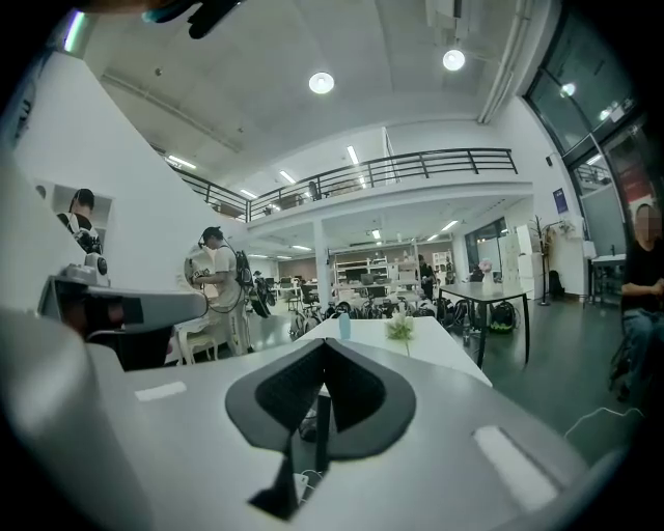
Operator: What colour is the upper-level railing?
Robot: The upper-level railing is black.
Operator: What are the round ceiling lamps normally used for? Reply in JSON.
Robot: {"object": "round ceiling lamps", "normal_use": "lighting the room"}
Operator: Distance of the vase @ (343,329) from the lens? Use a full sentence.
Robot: From where the picture was taken, the vase @ (343,329) is about 0.7 m away.
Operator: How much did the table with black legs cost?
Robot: I can't tell from the photo how much the table cost.
